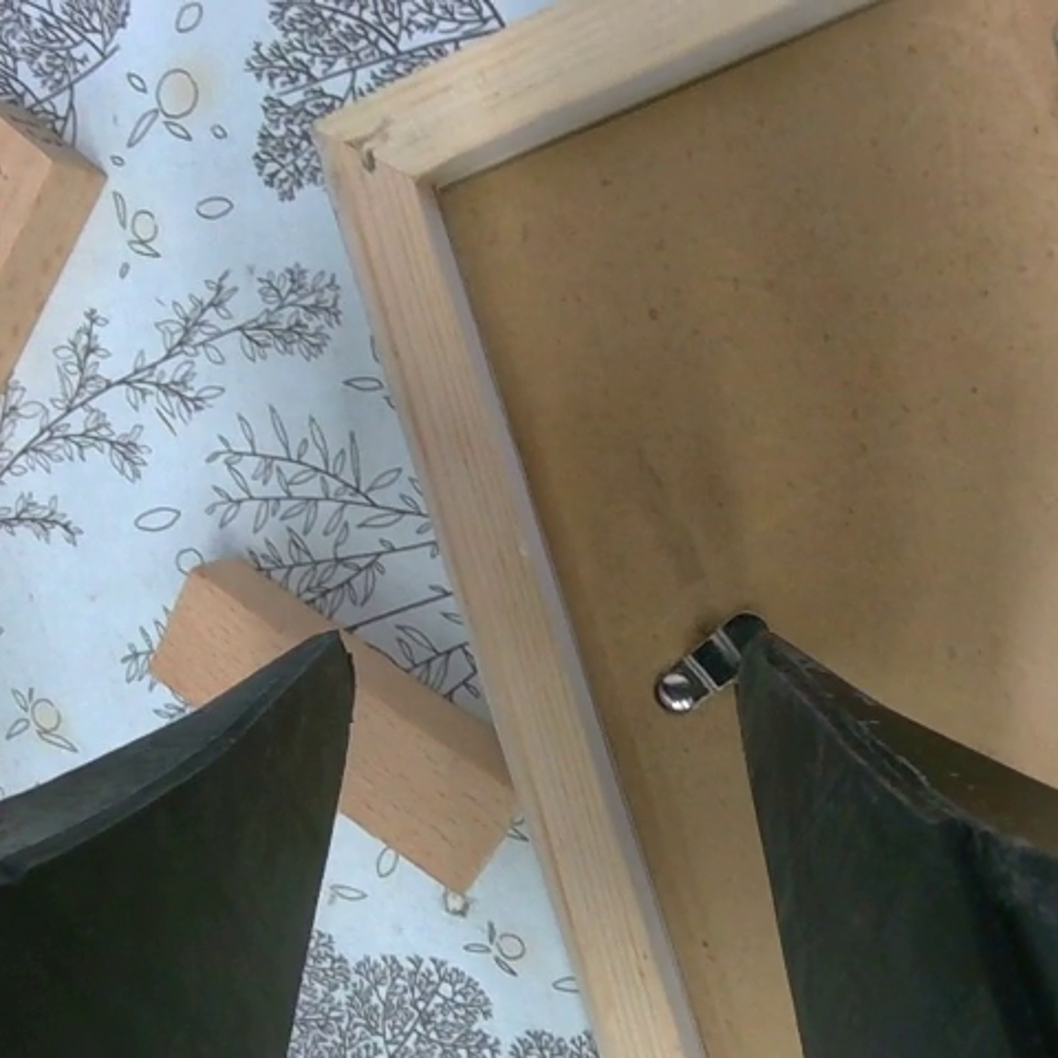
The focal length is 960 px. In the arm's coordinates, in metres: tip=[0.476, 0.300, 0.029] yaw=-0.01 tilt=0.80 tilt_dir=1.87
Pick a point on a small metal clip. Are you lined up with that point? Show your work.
Small metal clip: at (704, 668)
Spot straight below the gripper: (566, 639)
Gap right in the picture ≈ 0.022 m
Gap up in the picture ≈ -0.005 m
Picture right, in the arm's axes = (cos(yaw), sin(yaw)) = (cos(-0.01), sin(-0.01)) = (1.000, -0.010)
Picture up, in the arm's axes = (-sin(yaw), cos(yaw)) = (0.010, 1.000)
Move = gap right · picture right + gap up · picture up = 0.022 · (1.000, -0.010) + (-0.005) · (0.010, 1.000) = (0.022, -0.005) m
Goal = tip + move = (0.476, 0.300) + (0.022, -0.005) = (0.498, 0.295) m
Distance to move = √(0.022² + (-0.005)²) = 0.023 m
Lined up (within 0.02 m)? 0.023 ≥ 0.02, so no
